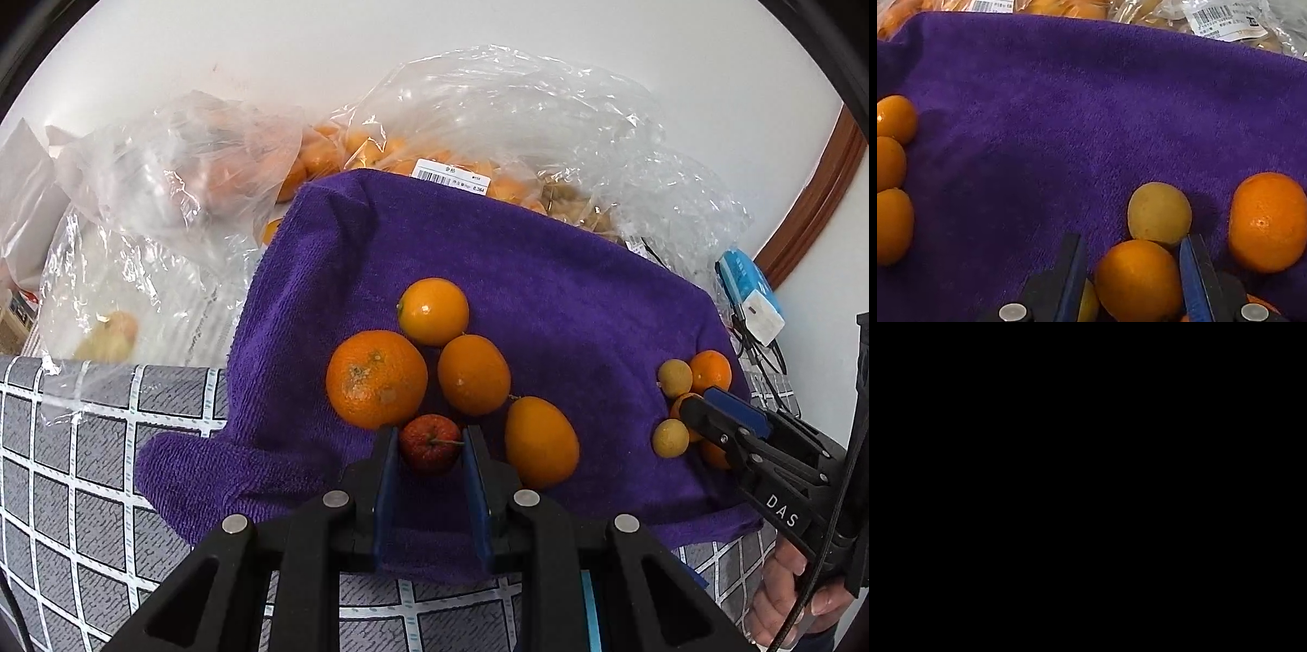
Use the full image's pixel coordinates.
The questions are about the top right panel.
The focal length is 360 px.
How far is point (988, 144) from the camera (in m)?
0.194
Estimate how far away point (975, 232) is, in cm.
15.9
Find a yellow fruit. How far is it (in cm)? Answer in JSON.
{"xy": [1159, 215], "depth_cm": 13.6}
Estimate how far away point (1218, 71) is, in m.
0.188
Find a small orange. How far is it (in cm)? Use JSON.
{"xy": [1139, 283], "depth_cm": 11.3}
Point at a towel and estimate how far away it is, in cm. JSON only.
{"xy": [1097, 107], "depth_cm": 20.5}
